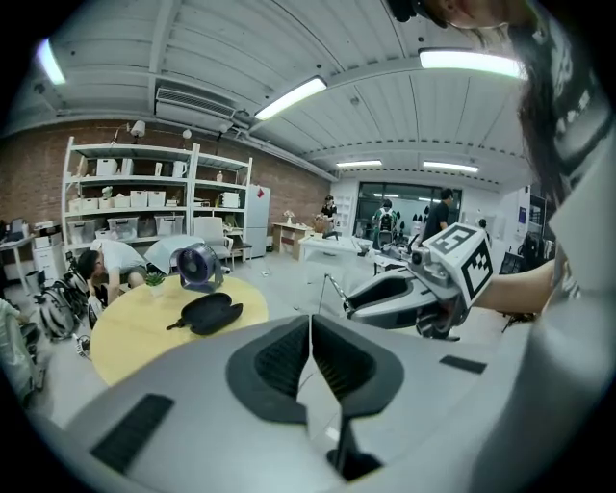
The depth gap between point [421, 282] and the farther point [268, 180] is 10.7 feet.
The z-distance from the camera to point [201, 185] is 6.7 feet.
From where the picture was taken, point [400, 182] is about 13.4 feet away.
